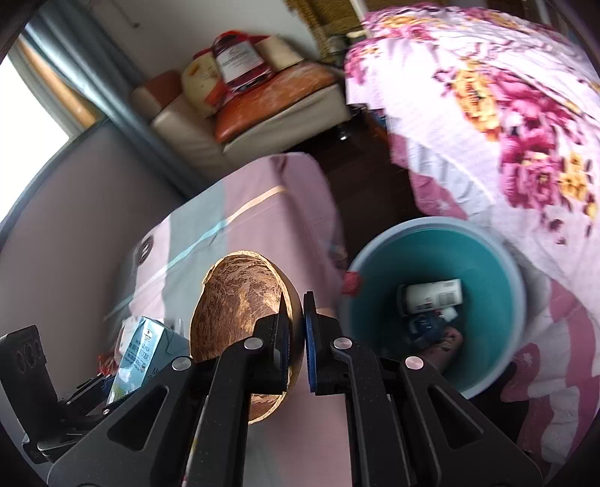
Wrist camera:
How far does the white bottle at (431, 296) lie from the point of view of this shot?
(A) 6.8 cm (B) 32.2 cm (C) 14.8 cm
B
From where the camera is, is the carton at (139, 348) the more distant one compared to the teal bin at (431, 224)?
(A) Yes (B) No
B
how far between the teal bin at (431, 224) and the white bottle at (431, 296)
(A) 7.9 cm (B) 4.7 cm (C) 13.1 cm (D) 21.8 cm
C
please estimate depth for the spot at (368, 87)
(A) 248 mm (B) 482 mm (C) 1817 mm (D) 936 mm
B
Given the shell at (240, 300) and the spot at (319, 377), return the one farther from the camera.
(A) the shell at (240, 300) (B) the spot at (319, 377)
A
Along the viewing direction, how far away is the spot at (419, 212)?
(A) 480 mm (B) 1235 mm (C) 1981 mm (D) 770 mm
D
